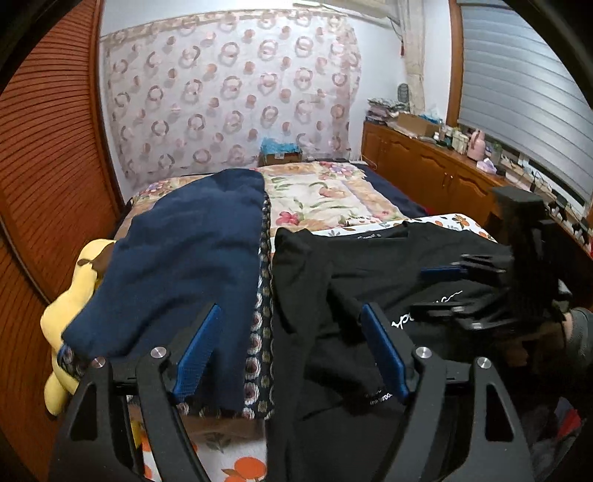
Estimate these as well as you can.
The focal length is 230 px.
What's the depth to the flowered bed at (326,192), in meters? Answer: Around 0.998 m.
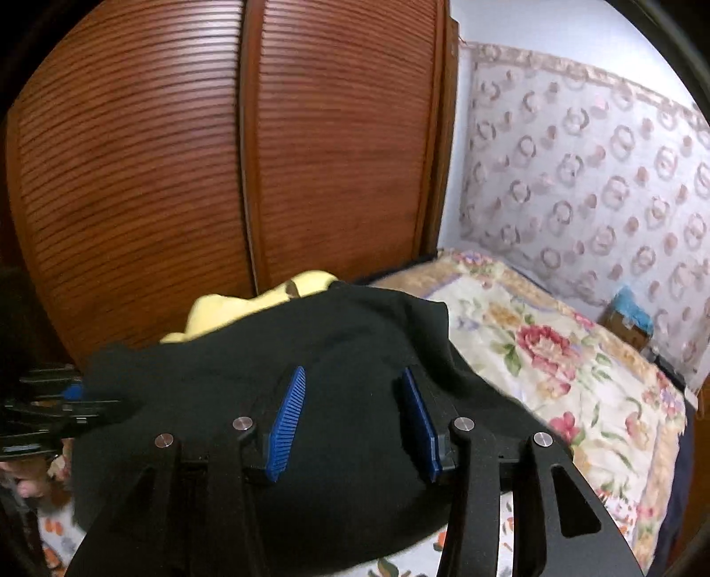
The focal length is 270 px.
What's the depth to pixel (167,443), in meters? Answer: Around 0.062 m.
